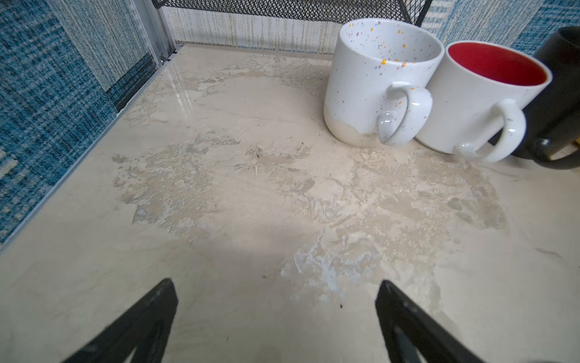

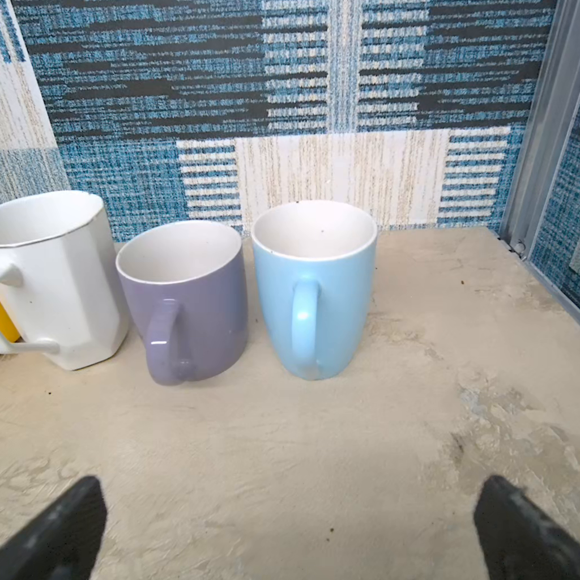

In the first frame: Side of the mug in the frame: right.
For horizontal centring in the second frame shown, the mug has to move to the right.
